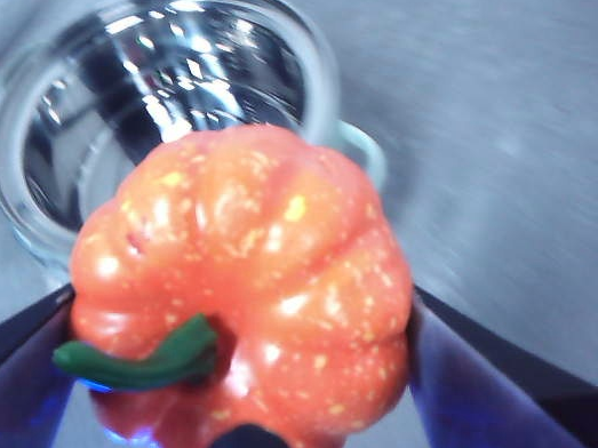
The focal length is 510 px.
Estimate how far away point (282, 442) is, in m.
0.086
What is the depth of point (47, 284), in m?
0.445
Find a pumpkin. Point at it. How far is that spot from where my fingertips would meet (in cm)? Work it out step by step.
Where the fingertips would meet: at (240, 291), depth ≈ 13.4 cm
Pumpkin: at (249, 286), depth ≈ 9.4 cm
Ahead = object depth - fingertip depth = 9.4 - 13.4 = -4.0 cm
Right of the fingertips ≈ 0.2 cm
Down from the fingertips ≈ -0.9 cm
Distance = √(ahead² + right² + down²) = √((-4.0)² + 0.2² + (-0.9)²) = 4.1 cm
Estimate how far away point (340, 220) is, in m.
0.096
